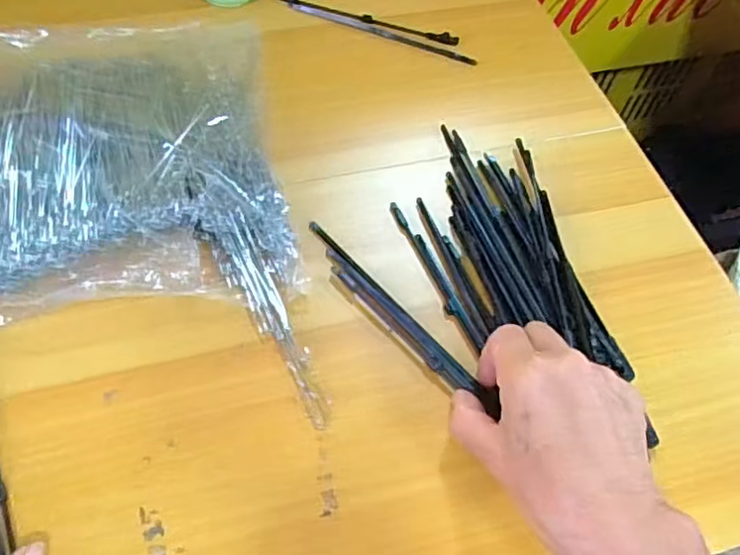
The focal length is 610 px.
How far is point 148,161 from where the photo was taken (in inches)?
16.13

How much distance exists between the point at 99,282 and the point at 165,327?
48 mm

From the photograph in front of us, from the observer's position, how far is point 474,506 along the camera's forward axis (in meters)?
0.33

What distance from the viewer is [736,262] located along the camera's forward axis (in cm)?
55.8

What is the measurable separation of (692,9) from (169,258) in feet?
2.58

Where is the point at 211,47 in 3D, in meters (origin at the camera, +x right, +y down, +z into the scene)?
(-0.132, -0.192, 0.499)

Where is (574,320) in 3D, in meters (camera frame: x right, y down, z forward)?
(0.125, 0.026, 0.374)

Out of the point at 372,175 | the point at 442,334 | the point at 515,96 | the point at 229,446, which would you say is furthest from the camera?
the point at 515,96

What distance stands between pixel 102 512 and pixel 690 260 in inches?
16.12

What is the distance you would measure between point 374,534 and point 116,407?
0.533ft

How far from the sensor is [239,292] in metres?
0.39

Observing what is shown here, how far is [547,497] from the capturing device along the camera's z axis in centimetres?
26.6

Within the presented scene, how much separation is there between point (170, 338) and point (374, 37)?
1.041 ft

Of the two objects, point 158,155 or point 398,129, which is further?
point 398,129

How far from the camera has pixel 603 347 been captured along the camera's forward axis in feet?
1.21

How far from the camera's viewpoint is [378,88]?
498 mm

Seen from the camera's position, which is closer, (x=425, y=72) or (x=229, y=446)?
(x=229, y=446)

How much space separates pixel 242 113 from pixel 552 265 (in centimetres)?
25.4

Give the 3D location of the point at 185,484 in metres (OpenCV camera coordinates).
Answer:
(-0.101, 0.113, 0.333)

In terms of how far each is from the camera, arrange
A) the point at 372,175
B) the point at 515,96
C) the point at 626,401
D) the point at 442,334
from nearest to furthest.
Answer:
the point at 626,401, the point at 442,334, the point at 372,175, the point at 515,96

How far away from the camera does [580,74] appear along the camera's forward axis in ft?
1.71

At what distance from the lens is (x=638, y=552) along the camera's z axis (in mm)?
246

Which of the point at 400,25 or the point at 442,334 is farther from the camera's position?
the point at 400,25
